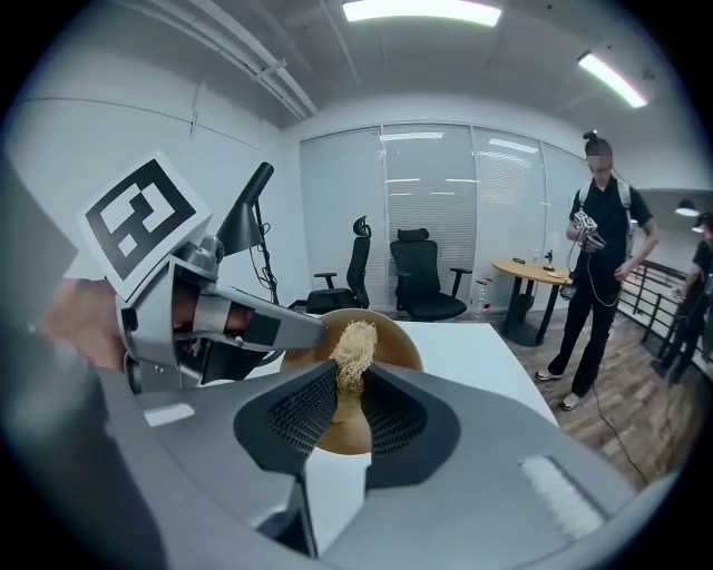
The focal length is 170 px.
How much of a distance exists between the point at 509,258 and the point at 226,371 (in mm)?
2546

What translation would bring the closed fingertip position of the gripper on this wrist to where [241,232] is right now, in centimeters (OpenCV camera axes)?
(-23.9, -16.0, 21.5)

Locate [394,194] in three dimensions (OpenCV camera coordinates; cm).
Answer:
(47.6, -100.7, 179.9)

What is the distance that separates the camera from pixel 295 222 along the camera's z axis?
214.1 cm

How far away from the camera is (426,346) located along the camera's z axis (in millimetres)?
409

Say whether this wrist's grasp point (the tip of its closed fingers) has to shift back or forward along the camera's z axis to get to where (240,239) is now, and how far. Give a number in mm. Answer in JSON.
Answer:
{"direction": "forward", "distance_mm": 209}

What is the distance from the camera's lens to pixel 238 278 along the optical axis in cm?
151.2

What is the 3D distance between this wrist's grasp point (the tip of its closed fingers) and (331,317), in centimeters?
5.4

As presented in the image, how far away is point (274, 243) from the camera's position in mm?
1960

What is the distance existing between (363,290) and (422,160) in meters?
1.615

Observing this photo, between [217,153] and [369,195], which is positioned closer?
[217,153]

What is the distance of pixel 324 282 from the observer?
2.321m

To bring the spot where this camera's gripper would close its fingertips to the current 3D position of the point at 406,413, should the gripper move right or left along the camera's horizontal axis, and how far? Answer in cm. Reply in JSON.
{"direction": "right", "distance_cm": 3.1}

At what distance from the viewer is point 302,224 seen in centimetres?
213.9

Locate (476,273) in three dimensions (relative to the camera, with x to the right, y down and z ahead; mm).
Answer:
(1487, -96, 1787)

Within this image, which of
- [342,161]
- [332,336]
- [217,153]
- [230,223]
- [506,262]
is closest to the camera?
[332,336]

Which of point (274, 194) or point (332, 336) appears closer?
point (332, 336)

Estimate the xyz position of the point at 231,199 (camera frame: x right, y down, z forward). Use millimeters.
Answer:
(-1186, -789, 1331)

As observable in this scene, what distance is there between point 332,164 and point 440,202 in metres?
1.383

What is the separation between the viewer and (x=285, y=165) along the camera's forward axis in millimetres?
1951

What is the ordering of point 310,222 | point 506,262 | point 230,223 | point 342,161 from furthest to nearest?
1. point 310,222
2. point 342,161
3. point 506,262
4. point 230,223

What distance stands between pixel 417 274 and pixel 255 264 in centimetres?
171.7

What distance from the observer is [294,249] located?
7.393ft

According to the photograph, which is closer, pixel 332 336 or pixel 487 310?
pixel 332 336

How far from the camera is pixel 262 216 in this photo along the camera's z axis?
1732mm

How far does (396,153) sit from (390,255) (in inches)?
48.38

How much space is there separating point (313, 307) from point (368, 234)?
2.559ft
